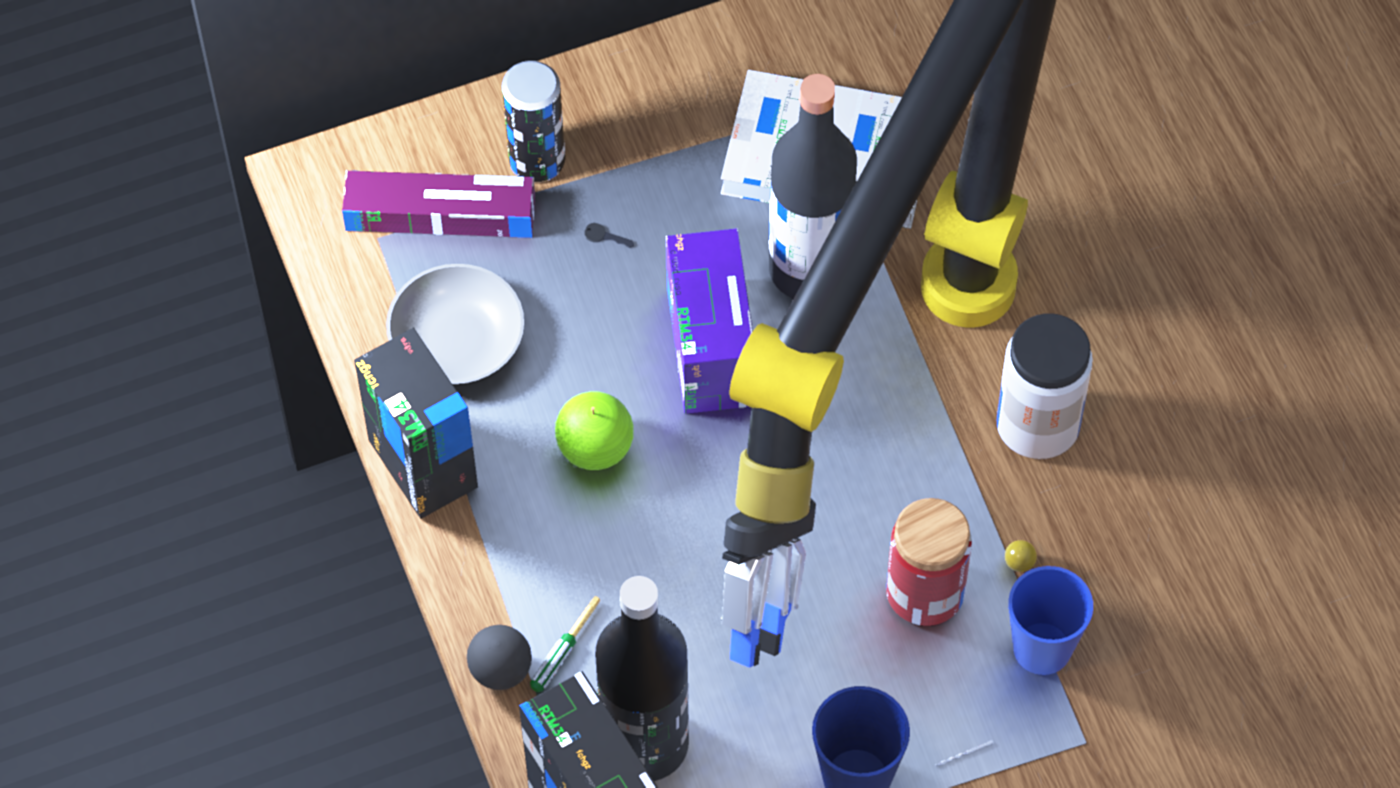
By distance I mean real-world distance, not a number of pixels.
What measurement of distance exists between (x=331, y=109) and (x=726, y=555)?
760mm

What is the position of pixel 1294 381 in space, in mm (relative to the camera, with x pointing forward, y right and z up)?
(3359, 541, 11)

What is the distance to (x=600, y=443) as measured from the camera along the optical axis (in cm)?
326.7

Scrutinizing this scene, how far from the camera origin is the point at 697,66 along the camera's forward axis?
3.523m

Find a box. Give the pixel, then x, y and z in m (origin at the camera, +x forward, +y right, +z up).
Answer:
[438,204], at (3.407, -0.241, 0.175)

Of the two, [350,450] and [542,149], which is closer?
[542,149]

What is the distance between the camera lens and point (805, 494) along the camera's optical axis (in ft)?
9.887

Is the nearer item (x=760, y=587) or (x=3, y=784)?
(x=760, y=587)

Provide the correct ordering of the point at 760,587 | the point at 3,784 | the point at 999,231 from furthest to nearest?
the point at 3,784, the point at 999,231, the point at 760,587

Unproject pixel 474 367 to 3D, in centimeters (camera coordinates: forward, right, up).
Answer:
(336.0, -20.5, 2.4)

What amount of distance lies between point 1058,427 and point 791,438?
0.369 meters

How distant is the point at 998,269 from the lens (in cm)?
336.4

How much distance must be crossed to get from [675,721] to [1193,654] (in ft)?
1.565

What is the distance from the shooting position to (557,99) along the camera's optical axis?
3358 mm

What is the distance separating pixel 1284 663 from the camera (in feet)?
10.584

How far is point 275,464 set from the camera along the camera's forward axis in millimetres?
4124

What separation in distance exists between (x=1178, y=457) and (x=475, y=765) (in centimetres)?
98.1

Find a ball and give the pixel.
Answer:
(499, 657)

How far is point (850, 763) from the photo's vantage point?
3.177 meters
